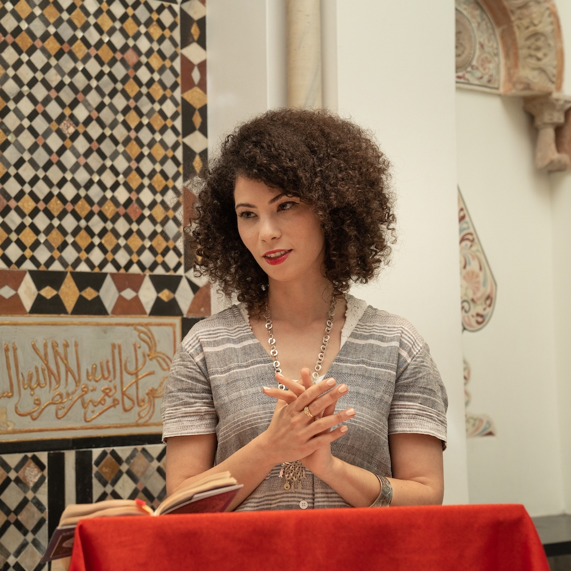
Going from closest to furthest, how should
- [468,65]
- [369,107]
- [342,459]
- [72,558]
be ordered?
[72,558] → [342,459] → [369,107] → [468,65]

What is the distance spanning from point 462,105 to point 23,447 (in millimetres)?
3046

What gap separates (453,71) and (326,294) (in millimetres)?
1895

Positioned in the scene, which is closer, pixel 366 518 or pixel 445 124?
pixel 366 518

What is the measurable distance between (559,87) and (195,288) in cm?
250

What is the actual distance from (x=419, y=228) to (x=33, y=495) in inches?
82.3

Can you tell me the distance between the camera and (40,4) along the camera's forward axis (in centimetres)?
335

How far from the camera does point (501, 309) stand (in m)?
4.27

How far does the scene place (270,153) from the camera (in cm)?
188

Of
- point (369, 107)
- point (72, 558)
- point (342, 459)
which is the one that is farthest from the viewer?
point (369, 107)

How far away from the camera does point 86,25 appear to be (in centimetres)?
345

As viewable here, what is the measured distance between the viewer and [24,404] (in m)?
3.16

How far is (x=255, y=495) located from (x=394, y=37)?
2317 millimetres

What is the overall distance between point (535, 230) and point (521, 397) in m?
1.02

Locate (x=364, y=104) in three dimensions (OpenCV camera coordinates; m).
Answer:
(0.35, -0.81, 3.20)

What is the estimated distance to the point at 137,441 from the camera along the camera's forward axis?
11.1ft

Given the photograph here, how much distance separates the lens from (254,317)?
2039mm

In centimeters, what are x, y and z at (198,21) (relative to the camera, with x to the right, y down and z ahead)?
(-45, -138, 373)

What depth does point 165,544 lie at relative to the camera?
1145 mm

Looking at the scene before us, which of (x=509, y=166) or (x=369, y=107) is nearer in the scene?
(x=369, y=107)

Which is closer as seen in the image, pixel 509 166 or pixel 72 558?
pixel 72 558

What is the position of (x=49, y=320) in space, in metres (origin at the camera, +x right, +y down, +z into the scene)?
(-1.07, 0.16, 3.24)

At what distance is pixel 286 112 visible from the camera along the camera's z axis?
2.05 metres
